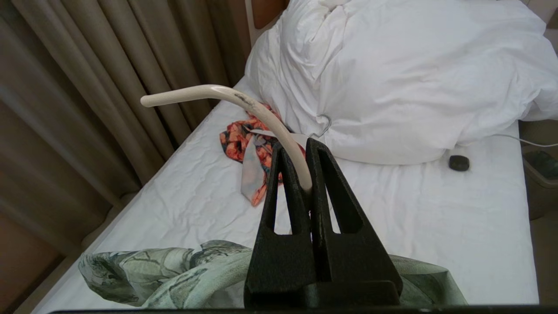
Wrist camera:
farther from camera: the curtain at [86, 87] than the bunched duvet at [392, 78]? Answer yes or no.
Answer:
yes
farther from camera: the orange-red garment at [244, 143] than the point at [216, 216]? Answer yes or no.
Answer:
yes
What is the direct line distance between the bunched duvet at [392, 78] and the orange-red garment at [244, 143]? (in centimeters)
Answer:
roughly 56.0 centimeters
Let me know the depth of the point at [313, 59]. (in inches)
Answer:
Roughly 36.6 inches from the viewpoint.
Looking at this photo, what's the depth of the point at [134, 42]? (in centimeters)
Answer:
Close to 148.0 centimeters.
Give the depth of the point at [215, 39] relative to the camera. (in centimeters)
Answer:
194.0 centimeters or so.
